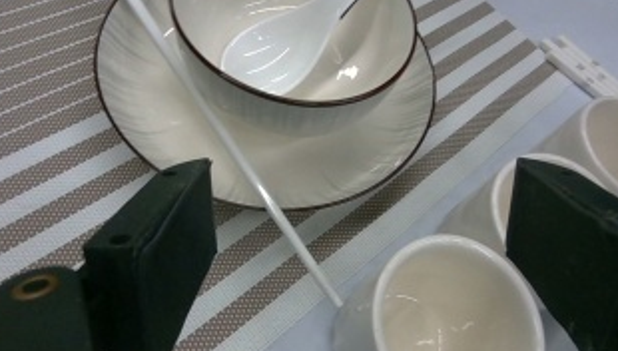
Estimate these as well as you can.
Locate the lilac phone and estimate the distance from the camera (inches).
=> I can't answer that: there isn't a lilac phone in the photo.
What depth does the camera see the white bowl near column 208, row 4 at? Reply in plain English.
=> The camera is 8.6 inches from the white bowl near column 208, row 4.
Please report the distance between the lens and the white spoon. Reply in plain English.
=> It's 8.9 inches away.
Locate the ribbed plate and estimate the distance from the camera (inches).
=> column 345, row 162, 9.4 inches
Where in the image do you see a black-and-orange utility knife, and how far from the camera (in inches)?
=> I don't see any black-and-orange utility knife in this image.
